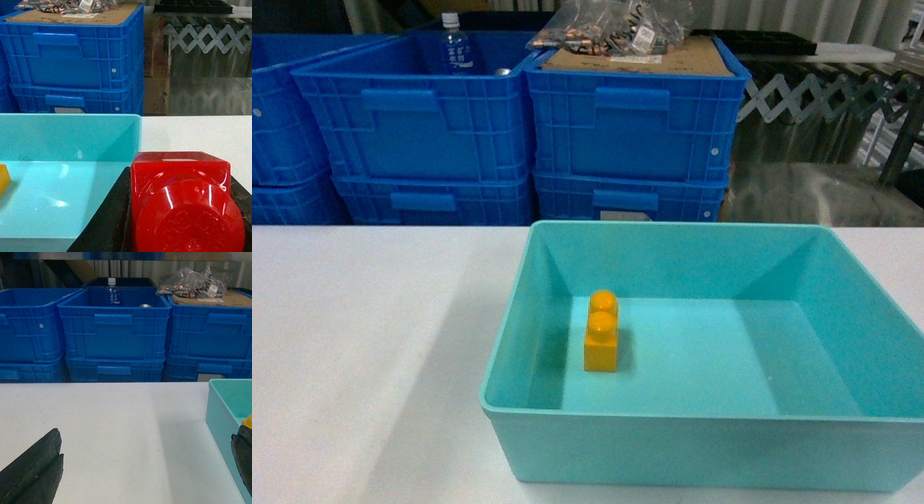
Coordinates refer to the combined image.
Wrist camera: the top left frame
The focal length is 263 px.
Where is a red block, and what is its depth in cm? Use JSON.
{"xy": [180, 211], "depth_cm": 6.4}
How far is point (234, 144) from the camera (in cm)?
55.6
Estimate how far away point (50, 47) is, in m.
0.616
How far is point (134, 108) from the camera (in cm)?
81.6
